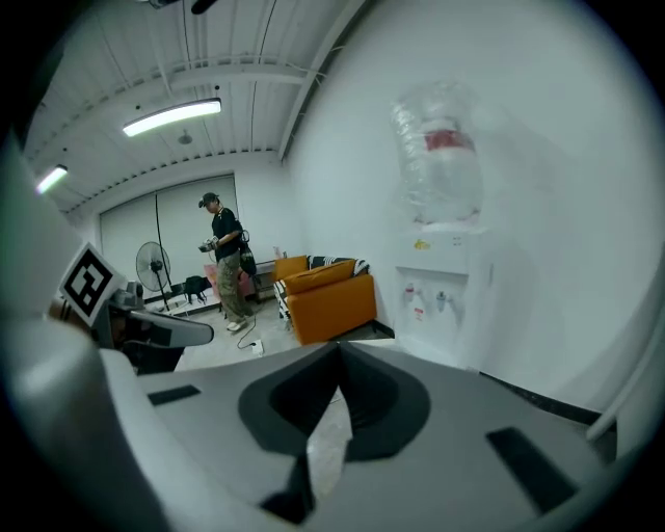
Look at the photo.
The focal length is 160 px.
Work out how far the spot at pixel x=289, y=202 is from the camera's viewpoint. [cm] 291.5
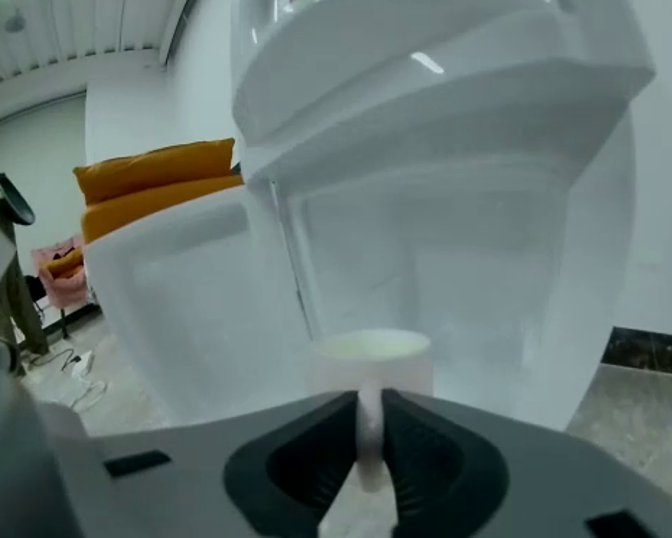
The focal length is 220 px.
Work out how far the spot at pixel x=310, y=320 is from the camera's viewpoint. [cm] 27.8
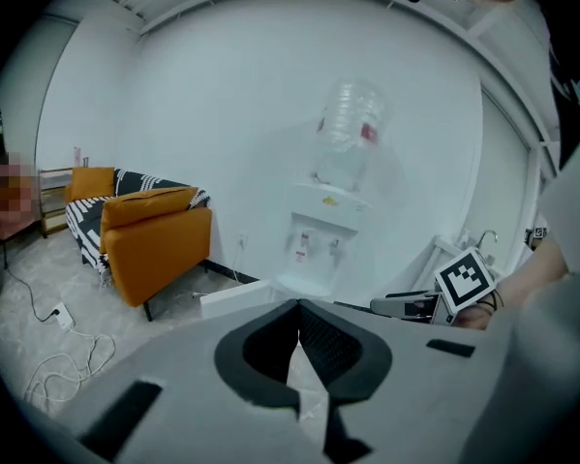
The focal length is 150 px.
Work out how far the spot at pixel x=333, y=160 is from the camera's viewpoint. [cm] 49.3
